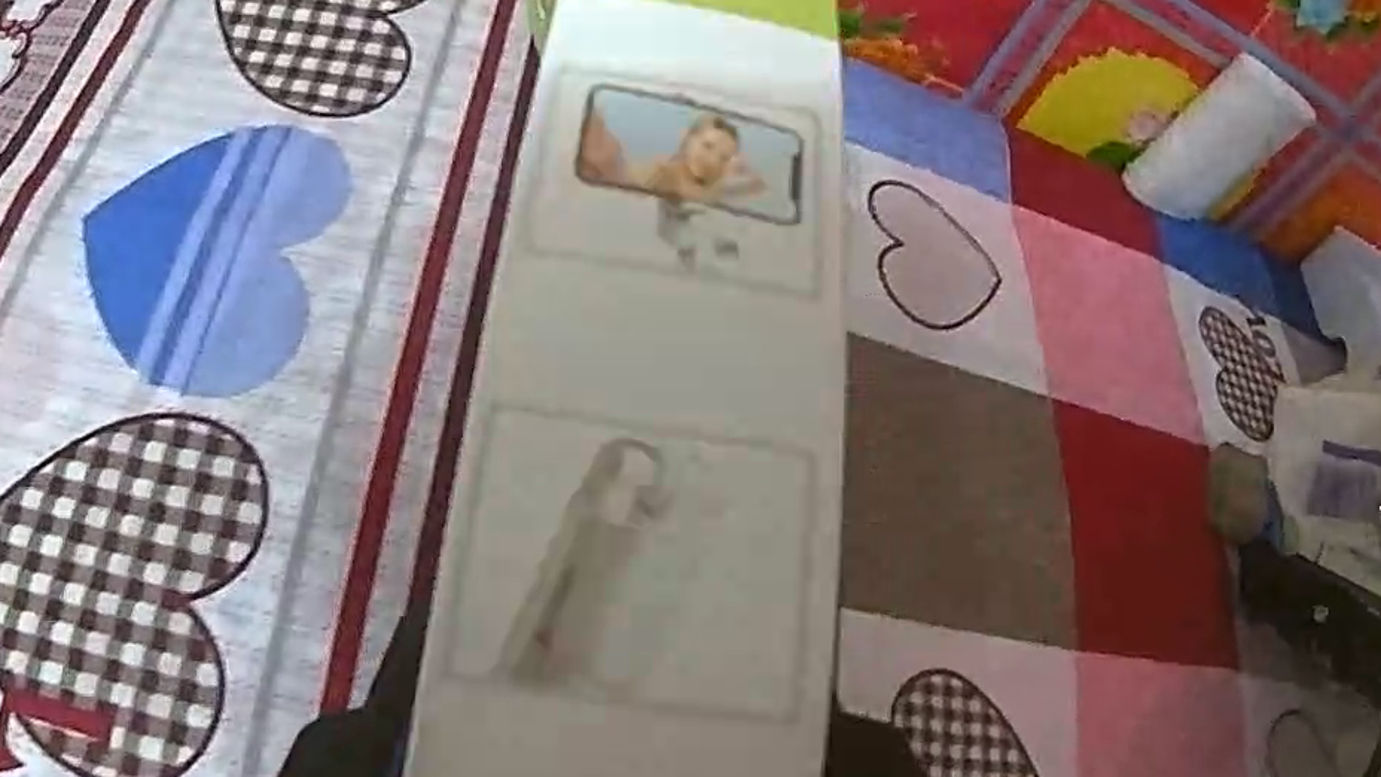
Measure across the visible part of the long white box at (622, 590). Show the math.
Real size ≈ 4.1 cm
Edge pixels: (441, 565), (837, 620)
Apparent size = sqrt((837 - 441)^2 + (620 - 565)^2) = 400 px
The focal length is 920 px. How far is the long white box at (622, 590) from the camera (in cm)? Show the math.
Depth = focal length * real size / apparent size = 920 * 4.1 / 400 = 9.4 cm
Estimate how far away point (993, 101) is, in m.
0.321
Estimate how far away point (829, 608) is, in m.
0.091
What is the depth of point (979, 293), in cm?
27.2
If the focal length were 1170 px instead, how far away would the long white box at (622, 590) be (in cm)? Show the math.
Depth = focal length * real size / apparent size = 1170 * 4.1 / 400 = 12.0 cm
